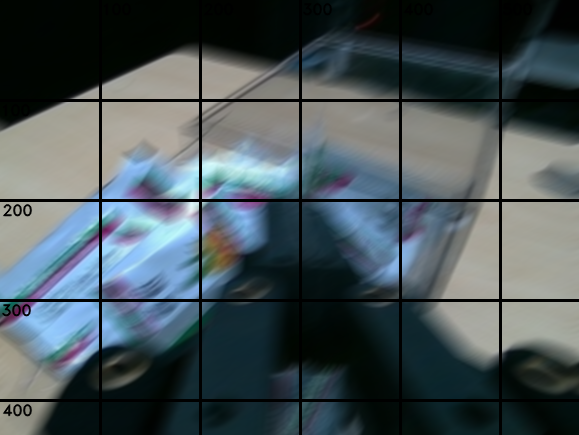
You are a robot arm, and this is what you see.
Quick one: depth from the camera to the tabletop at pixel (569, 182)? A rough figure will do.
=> 41 cm.
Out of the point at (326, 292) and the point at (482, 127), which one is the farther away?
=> The point at (482, 127).
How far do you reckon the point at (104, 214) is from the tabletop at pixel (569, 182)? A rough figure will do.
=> 43 cm.
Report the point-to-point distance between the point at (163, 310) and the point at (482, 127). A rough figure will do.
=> 29 cm.
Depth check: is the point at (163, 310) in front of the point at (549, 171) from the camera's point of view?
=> Yes.
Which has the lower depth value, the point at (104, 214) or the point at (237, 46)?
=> The point at (104, 214).
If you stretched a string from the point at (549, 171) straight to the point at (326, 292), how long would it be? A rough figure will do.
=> 42 cm.
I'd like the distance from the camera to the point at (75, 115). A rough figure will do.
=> 46 cm.
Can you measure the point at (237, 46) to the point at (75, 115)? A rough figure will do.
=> 131 cm.
